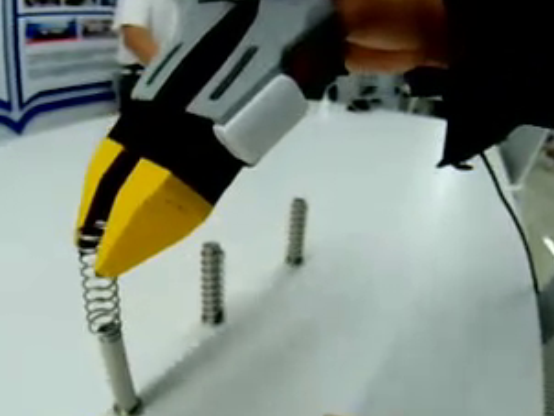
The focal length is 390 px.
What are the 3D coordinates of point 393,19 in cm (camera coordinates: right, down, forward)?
(5.3, -8.1, 14.9)

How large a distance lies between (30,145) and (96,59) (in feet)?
5.665

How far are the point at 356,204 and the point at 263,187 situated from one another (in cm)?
12.8

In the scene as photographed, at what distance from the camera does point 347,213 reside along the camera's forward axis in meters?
0.462

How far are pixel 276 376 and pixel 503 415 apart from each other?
149mm

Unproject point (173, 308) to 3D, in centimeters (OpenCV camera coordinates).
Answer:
(-7.4, 7.3, 26.7)

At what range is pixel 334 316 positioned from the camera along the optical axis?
0.899 feet

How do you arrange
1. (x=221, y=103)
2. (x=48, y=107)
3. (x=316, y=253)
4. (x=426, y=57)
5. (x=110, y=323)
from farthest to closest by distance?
1. (x=48, y=107)
2. (x=316, y=253)
3. (x=426, y=57)
4. (x=110, y=323)
5. (x=221, y=103)

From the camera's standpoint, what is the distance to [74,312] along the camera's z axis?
0.815ft

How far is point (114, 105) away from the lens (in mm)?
2420

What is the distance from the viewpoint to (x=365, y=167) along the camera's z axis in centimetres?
66.9

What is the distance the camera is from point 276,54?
0.403 ft

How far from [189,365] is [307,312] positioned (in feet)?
0.319

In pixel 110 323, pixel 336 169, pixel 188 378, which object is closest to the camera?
pixel 110 323

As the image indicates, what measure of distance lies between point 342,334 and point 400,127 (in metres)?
1.059

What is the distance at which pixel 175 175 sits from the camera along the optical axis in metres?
0.124

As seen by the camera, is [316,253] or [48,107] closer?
[316,253]

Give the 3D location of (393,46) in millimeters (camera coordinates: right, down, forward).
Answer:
(56, -75, 165)

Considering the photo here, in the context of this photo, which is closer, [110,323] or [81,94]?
[110,323]

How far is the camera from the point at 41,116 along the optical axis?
6.490ft

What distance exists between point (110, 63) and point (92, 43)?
20.5cm

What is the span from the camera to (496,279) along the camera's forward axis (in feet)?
1.108
